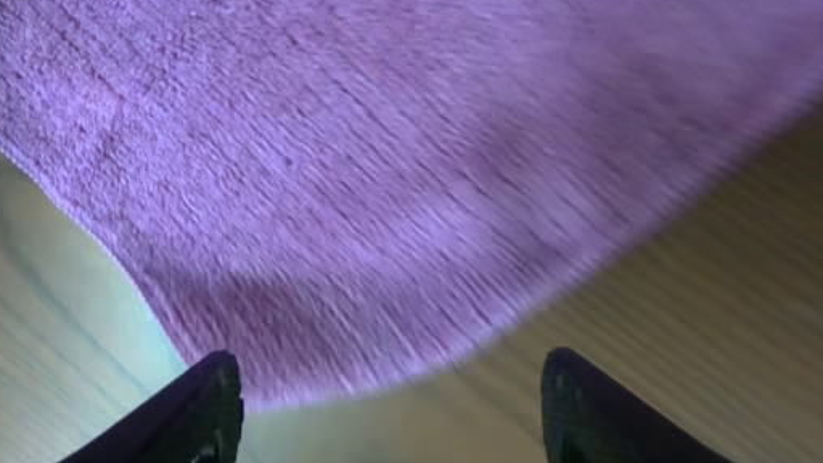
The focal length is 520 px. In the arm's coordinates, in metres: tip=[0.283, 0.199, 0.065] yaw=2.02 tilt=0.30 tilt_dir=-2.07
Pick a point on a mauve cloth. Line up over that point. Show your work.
Mauve cloth: pixel (362, 113)
Where the gripper would land: (428, 262)
Offset right in the picture: about -0.022 m
Offset up in the picture: about 0.048 m
Picture right, in the arm's axes = (cos(yaw), sin(yaw)) = (cos(2.02), sin(2.02)) = (-0.434, 0.901)
Picture up, in the arm's axes = (-sin(yaw), cos(yaw)) = (-0.901, -0.434)
Move = offset right * picture right + offset up * picture up = -0.022 * (-0.434, 0.901) + 0.048 * (-0.901, -0.434) = (-0.034, -0.041) m
New position = tip + move = (0.283, 0.199) + (-0.034, -0.041) = (0.249, 0.158) m
Length of the move = sqrt((-0.034)^2 + (-0.041)^2) = 0.053 m
Lined up already (within 0.02 m)? 0.053 >= 0.02, so no
